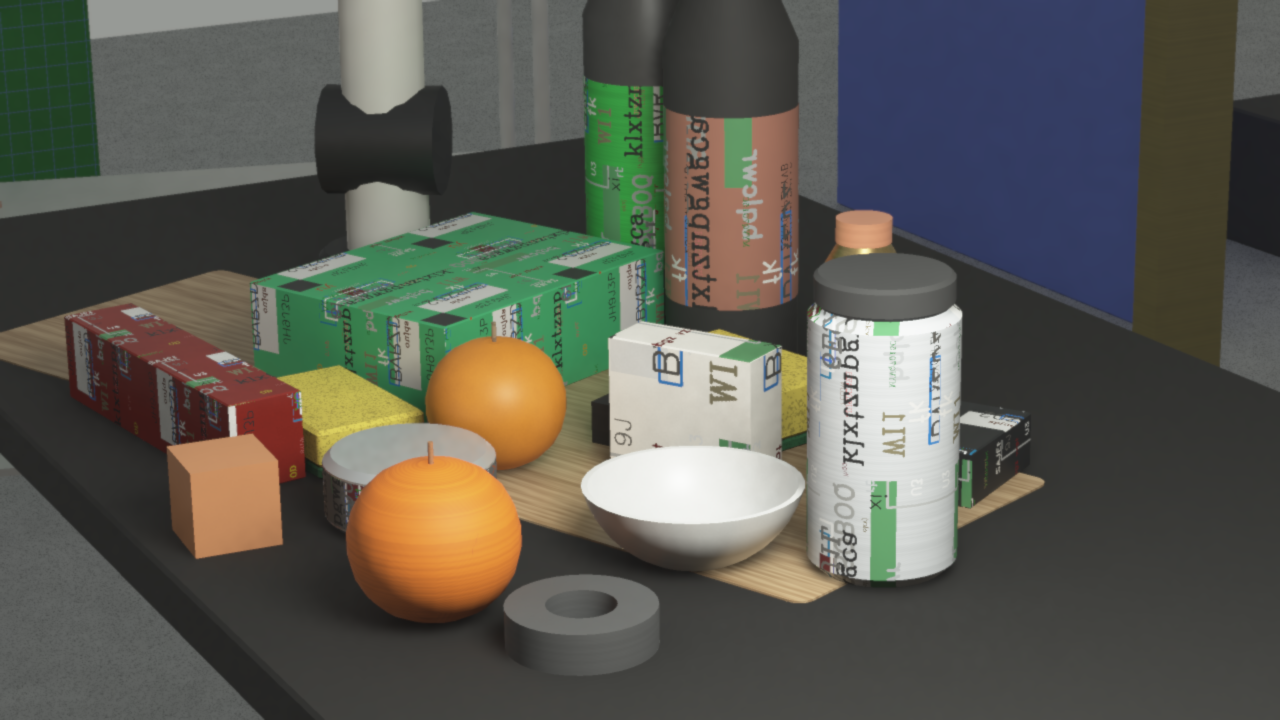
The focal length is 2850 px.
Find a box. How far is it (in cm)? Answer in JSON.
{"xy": [693, 391], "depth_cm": 141.9}
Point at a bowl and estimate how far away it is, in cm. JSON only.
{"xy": [693, 497], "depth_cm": 139.0}
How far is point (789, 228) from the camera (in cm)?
160.3
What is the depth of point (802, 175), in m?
4.833
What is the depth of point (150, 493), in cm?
144.8
